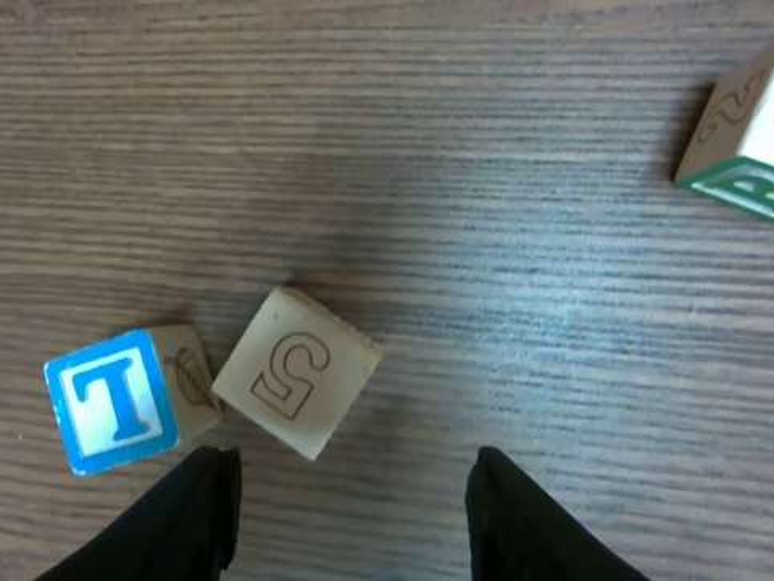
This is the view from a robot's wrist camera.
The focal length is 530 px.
> what sideways move puts the gripper in line with the cube @ (765,162)?
Close to 9.2 centimetres right.
> Given the wrist camera frame, should the end effector be moved up or down to point directly at the cube @ (765,162)?
Shift up.
> What depth does the camera see the cube @ (765,162) at?
That's 11.0 centimetres.
